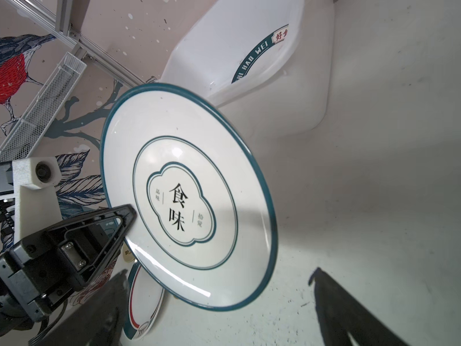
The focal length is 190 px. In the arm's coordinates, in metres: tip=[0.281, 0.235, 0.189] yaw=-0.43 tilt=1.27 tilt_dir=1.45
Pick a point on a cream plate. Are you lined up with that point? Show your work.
Cream plate: pixel (181, 167)
Where the gripper would land if it went straight down: (342, 307)
Error right in the image: about -0.026 m
Error up in the image: about 0.074 m
Image right, in the arm's axes = (cos(yaw), sin(yaw)) = (cos(-0.43), sin(-0.43)) = (0.909, -0.417)
Image up, in the arm's axes = (-sin(yaw), cos(yaw)) = (0.417, 0.909)
Move = error right * image right + error up * image up = -0.026 * (0.909, -0.417) + 0.074 * (0.417, 0.909) = (0.007, 0.078) m
New position = tip + move = (0.281, 0.235) + (0.007, 0.078) = (0.288, 0.313) m
Distance to move = sqrt(0.007^2 + 0.078^2) = 0.078 m
Lined up (within 0.02 m)? 0.078 >= 0.02, so no
